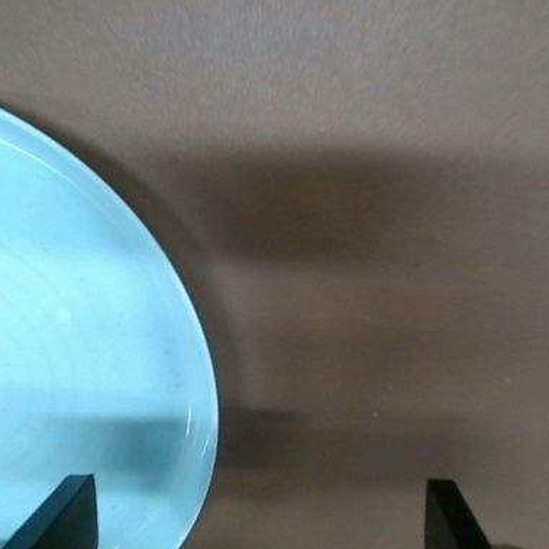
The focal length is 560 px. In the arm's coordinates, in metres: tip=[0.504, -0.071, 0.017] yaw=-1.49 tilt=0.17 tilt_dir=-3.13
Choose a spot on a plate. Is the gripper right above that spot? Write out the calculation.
Plate: at (21, 344)
Where the gripper would land: (270, 450)
Error right in the picture: about -0.076 m
Error up in the picture: about 0.039 m
Picture right, in the arm's axes = (cos(yaw), sin(yaw)) = (cos(-1.49), sin(-1.49)) = (0.081, -0.997)
Picture up, in the arm's axes = (-sin(yaw), cos(yaw)) = (0.997, 0.081)
Move = error right * picture right + error up * picture up = -0.076 * (0.081, -0.997) + 0.039 * (0.997, 0.081) = (0.033, 0.079) m
Goal = tip + move = (0.504, -0.071) + (0.033, 0.079) = (0.537, 0.008) m
Distance to move = sqrt(0.033^2 + 0.079^2) = 0.086 m
Lined up (within 0.02 m)? 0.086 >= 0.02, so no
